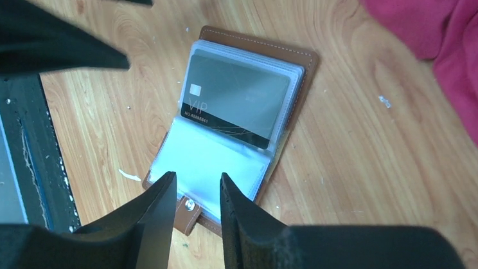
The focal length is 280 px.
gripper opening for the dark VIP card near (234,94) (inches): 2.2
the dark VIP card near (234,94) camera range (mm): 213
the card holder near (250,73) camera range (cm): 20.4
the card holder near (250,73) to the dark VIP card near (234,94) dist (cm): 1.9
